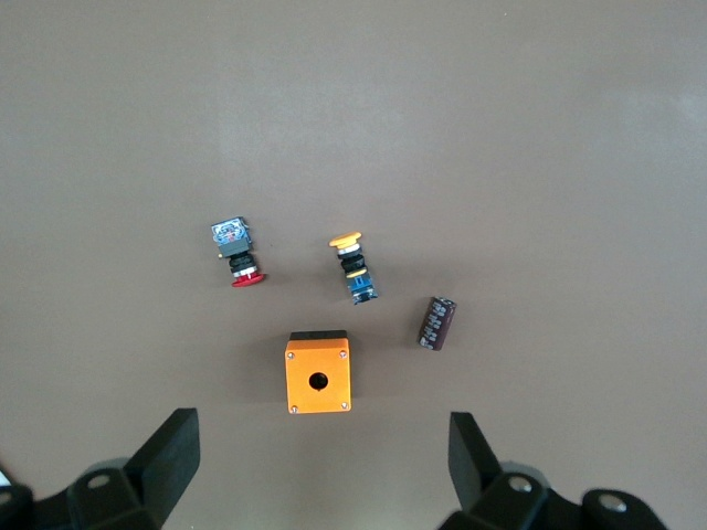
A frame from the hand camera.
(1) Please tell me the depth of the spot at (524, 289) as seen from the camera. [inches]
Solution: 21.5 in
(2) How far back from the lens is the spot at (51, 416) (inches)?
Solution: 21.5 in
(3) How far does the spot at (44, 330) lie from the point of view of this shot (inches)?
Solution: 20.6 in
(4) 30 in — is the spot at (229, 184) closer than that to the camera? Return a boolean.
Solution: true
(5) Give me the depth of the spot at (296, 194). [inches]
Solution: 19.9 in
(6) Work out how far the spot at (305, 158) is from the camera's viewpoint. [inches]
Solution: 19.6 in
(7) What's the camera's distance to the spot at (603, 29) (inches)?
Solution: 19.2 in
